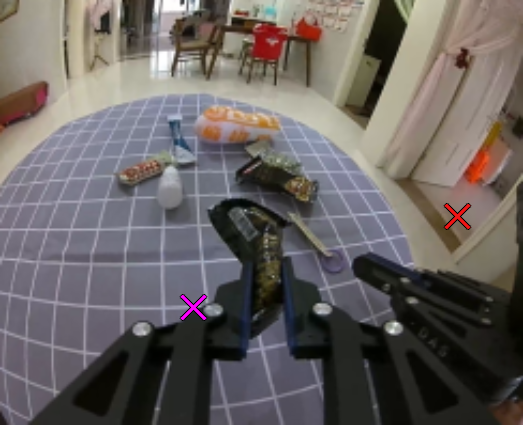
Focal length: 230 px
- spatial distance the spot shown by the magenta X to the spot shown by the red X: 2.315 meters
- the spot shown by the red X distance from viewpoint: 1.559 meters
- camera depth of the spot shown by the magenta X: 0.161 meters
